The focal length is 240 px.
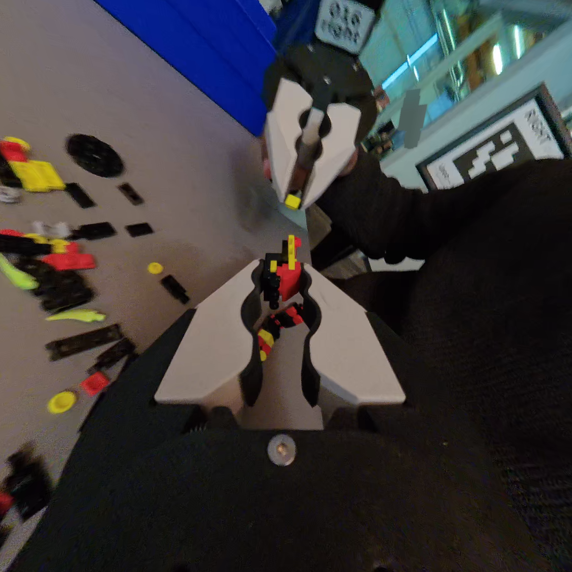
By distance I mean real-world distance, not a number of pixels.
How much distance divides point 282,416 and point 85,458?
0.510ft

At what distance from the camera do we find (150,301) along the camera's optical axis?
150 millimetres

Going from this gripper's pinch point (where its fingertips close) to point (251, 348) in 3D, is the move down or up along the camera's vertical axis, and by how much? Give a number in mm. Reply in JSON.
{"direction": "down", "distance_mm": 35}

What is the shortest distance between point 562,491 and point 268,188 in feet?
1.268

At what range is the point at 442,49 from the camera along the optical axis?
383.5 cm

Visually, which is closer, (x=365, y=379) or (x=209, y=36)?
(x=365, y=379)

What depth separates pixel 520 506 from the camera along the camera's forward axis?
15.1 cm

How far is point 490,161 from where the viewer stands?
680mm

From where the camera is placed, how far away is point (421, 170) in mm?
756

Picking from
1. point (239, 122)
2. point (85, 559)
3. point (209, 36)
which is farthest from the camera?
point (239, 122)

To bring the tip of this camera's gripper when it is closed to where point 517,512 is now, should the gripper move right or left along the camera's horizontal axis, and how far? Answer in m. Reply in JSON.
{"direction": "right", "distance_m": 0.146}

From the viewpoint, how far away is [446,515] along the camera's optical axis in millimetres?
42

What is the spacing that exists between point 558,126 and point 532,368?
2.622 feet

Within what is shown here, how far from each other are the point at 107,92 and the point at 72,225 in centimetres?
14.5

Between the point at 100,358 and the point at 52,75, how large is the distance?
0.206 m

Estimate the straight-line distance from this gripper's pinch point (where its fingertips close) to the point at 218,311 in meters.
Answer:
0.069

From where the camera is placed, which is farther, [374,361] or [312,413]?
[312,413]

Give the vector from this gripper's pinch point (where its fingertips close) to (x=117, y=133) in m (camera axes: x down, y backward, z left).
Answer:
(-0.106, -0.037, 0.133)

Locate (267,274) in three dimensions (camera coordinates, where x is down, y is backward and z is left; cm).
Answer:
(-0.6, -12.4, 1.0)

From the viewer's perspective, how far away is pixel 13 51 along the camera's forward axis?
15.6 cm

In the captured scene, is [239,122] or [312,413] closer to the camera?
[312,413]

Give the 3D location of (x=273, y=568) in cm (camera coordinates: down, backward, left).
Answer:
(4.3, -3.7, 0.2)

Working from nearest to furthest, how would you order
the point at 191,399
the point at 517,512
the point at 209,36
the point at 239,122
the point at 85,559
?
1. the point at 85,559
2. the point at 191,399
3. the point at 517,512
4. the point at 209,36
5. the point at 239,122

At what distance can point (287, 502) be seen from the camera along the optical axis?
4.3 centimetres

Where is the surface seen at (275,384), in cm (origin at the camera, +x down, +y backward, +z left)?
(8.1, -19.6, 0.8)

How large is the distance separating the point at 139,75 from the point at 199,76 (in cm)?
9.9

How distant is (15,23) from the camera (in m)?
0.166
